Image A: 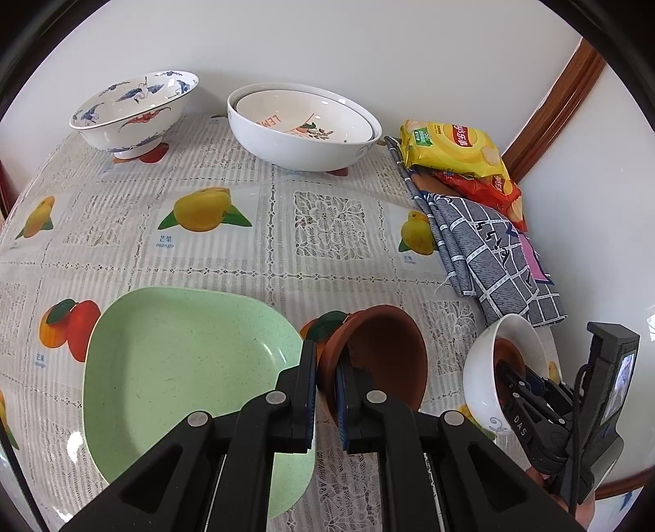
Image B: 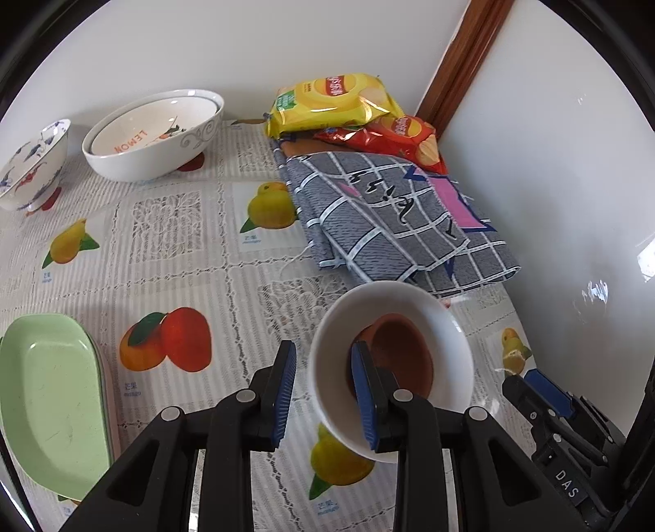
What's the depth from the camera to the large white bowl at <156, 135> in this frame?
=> 26.2 cm
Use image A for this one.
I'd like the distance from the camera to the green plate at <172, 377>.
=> 13.4 cm
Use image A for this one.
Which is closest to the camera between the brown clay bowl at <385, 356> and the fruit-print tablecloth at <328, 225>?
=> the brown clay bowl
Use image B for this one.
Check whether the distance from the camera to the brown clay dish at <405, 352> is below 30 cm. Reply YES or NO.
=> YES
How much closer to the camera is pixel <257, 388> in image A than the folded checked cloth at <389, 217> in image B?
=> 9.7 cm
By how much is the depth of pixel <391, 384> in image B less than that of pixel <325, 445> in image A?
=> 7.2 cm
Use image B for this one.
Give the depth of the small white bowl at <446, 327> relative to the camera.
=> 17.3 cm
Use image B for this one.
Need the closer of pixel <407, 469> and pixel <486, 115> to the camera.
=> pixel <407, 469>
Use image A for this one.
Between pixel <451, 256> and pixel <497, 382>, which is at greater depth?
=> pixel <451, 256>
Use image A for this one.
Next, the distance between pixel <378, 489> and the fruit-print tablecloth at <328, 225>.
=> 24.8 cm
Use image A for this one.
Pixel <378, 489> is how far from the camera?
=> 14.5 cm
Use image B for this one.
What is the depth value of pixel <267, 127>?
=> 28.4 cm
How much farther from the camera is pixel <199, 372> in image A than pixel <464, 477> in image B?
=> 9.6 cm
